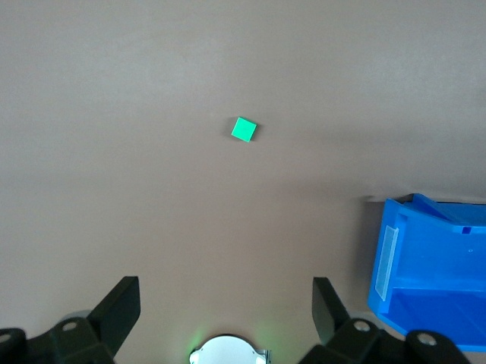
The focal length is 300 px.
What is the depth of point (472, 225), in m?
0.46
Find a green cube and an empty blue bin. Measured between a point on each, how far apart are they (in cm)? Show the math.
Green cube: at (244, 129), depth ~ 55.1 cm
Empty blue bin: at (425, 258), depth ~ 62.7 cm
Gap in the image plane ~ 46.9 cm
Depth gap = 62.7 - 55.1 = 7.6 cm
Total distance = sqrt(gap in the image plane**2 + depth gap**2) = sqrt(46.9**2 + 7.6**2) = 47.5 cm
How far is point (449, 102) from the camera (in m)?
0.53
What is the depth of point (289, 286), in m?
0.66
